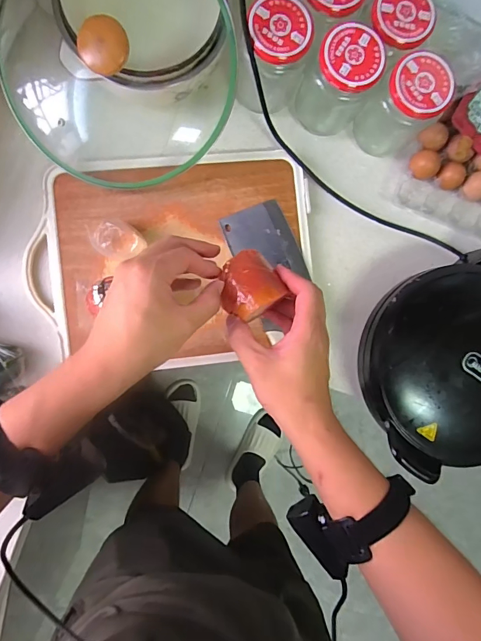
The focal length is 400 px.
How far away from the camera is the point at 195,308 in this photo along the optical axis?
344 mm

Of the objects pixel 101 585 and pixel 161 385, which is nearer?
pixel 101 585

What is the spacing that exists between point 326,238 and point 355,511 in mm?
414

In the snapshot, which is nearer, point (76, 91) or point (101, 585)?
point (101, 585)

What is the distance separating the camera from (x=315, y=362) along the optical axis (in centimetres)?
36.0

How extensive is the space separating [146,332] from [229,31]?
437 millimetres

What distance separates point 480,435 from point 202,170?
21.46 inches

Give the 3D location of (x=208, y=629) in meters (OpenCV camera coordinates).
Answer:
(-0.031, 0.299, 0.388)

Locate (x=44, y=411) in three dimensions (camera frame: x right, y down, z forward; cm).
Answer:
(-14.6, 6.8, 29.9)

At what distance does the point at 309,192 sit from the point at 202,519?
1186mm

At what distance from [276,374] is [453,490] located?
5.315 feet

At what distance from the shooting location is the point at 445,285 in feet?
1.790

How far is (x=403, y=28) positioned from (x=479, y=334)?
415 mm

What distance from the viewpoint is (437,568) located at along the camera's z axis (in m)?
0.299

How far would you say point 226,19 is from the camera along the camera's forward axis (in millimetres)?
513

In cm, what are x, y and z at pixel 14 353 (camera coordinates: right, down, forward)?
(-30.6, 4.5, 54.1)

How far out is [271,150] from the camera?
60.4cm

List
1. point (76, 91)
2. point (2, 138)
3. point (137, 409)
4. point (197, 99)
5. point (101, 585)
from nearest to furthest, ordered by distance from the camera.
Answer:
point (101, 585), point (2, 138), point (197, 99), point (76, 91), point (137, 409)

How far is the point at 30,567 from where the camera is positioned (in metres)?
1.179

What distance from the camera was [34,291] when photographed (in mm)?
574

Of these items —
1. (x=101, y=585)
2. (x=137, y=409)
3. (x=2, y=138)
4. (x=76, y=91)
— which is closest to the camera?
(x=101, y=585)

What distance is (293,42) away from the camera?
490 mm

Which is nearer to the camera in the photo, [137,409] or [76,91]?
[76,91]
